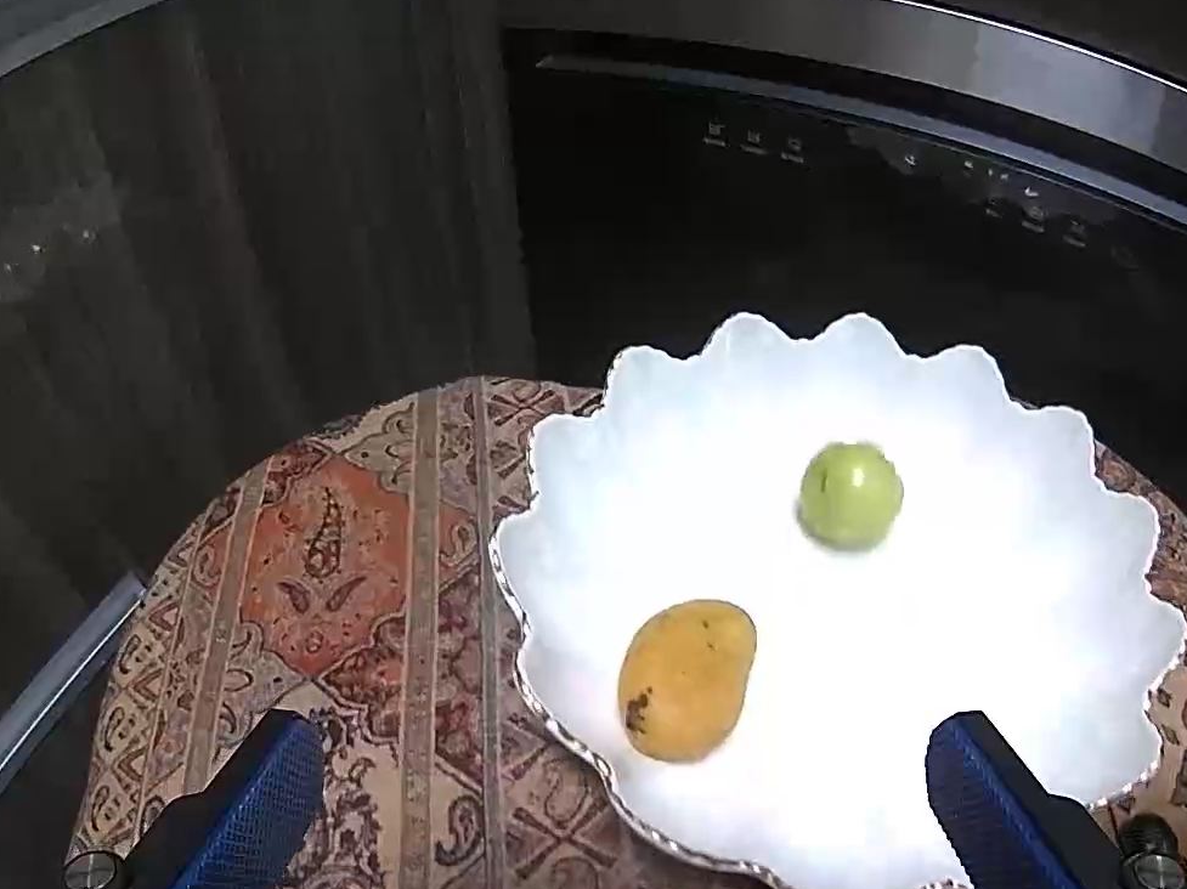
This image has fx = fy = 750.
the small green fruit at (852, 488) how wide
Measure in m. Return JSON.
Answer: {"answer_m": 0.046}
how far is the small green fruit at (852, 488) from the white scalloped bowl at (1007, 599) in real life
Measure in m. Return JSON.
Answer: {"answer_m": 0.094}
